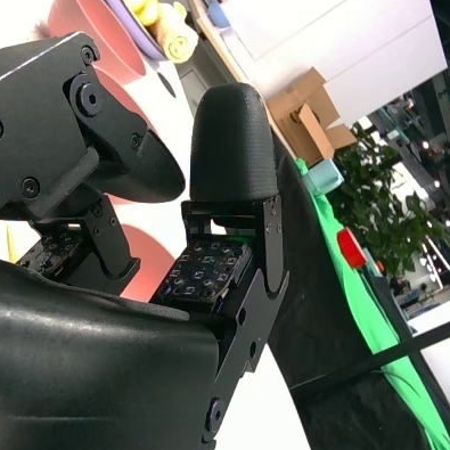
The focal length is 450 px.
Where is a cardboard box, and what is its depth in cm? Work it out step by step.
Pixel: (304, 112)
Edge pixels: (290, 85), (333, 153)
Span in pixels = √((333 − 290)² + (153 − 85)²) = 80 px
Physical span ≈ 42.3 cm
Depth = focal length × physical span / span in pixels = 450 × 42.3 / 80 = 237.9 cm
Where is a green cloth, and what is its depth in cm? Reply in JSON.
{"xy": [369, 317], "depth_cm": 94.1}
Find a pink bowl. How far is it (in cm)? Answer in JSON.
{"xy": [157, 260], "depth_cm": 29.6}
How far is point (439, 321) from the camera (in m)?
1.777
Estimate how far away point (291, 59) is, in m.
2.343
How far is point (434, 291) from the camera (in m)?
4.660
